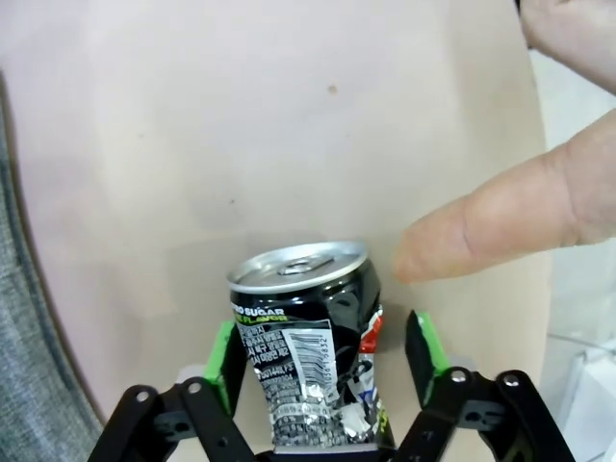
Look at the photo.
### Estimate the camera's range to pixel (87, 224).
15.4 centimetres

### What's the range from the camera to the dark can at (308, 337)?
10.5 centimetres

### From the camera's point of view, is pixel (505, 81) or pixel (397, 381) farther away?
pixel (397, 381)

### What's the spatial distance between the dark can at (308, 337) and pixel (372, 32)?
12.1 centimetres

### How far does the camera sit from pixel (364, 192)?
14.2 centimetres

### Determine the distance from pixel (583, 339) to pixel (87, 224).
156.9 centimetres

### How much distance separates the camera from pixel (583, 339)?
105.4 centimetres

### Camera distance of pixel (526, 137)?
13.1 centimetres

